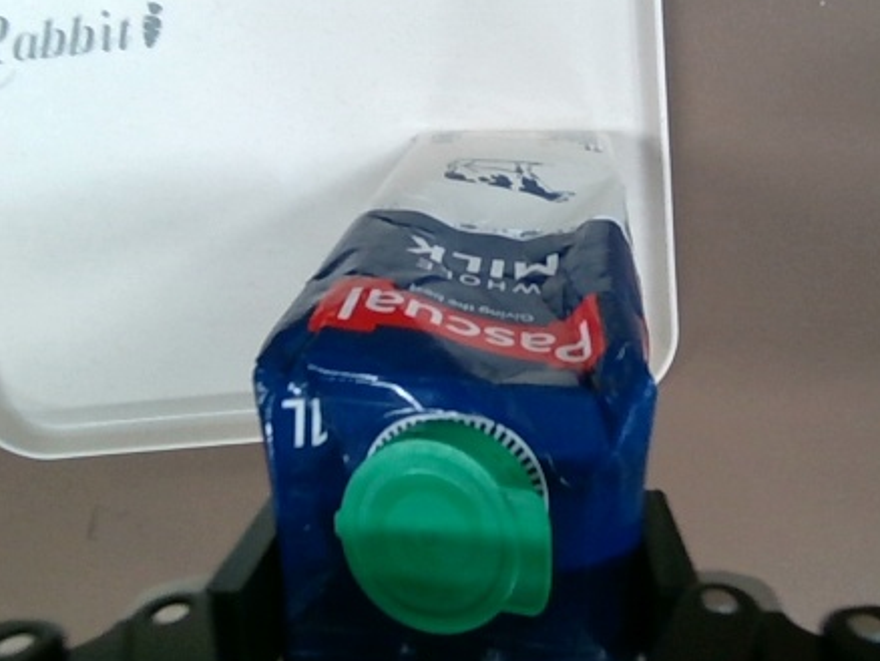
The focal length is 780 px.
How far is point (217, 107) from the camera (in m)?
0.30
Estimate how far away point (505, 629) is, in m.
0.13
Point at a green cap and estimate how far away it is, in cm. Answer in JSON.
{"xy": [443, 527], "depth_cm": 11.9}
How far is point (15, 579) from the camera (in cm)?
36.3
